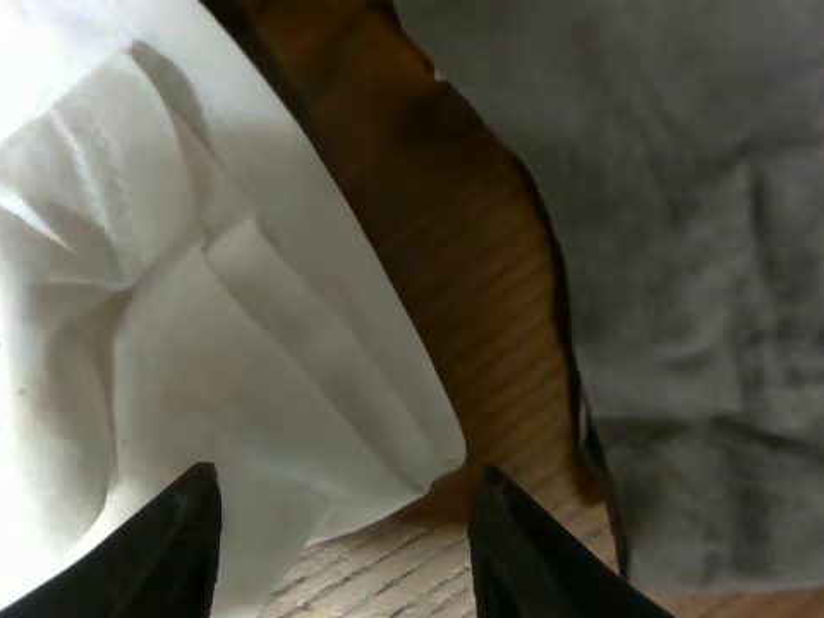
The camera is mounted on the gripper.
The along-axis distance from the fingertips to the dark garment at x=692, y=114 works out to 1.8 centimeters.
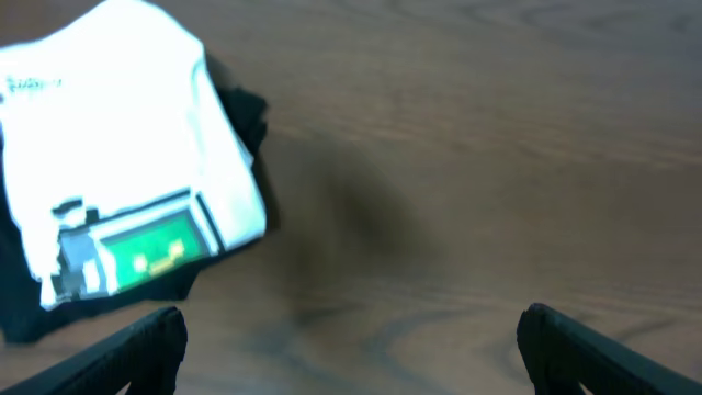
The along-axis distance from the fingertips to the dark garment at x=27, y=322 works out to 14.5 centimeters.
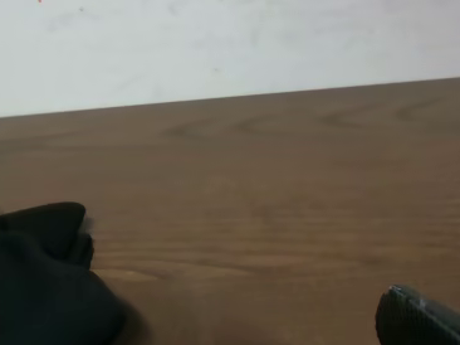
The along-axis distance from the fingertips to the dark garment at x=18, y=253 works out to 11.6 centimeters.
